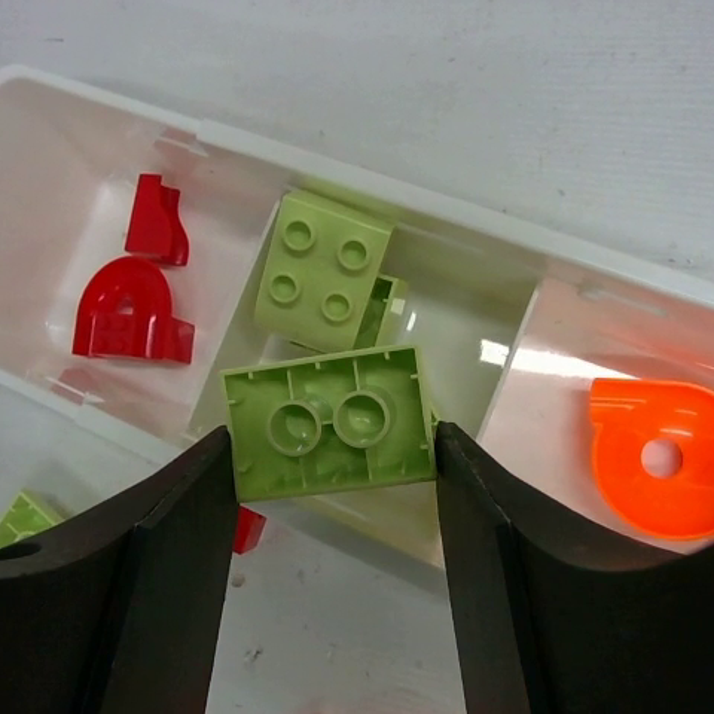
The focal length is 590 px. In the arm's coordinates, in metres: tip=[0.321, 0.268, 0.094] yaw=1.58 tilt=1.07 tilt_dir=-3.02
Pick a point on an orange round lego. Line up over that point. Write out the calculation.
Orange round lego: pixel (692, 502)
Where the gripper would land: (339, 437)
Error right in the picture ≈ 0.098 m
Error up in the picture ≈ -0.019 m
Picture right, in the arm's axes = (cos(yaw), sin(yaw)) = (cos(1.58), sin(1.58)) = (-0.009, 1.000)
Picture up, in the arm's axes = (-sin(yaw), cos(yaw)) = (-1.000, -0.009)
Move = error right × picture right + error up × picture up = 0.098 × (-0.009, 1.000) + (-0.019) × (-1.000, -0.009) = (0.018, 0.098) m
New position = tip + move = (0.321, 0.268) + (0.018, 0.098) = (0.339, 0.366) m
Distance to move = √(0.018² + 0.098²) = 0.100 m
Lined up already (within 0.02 m)? 0.100 ≥ 0.02, so no
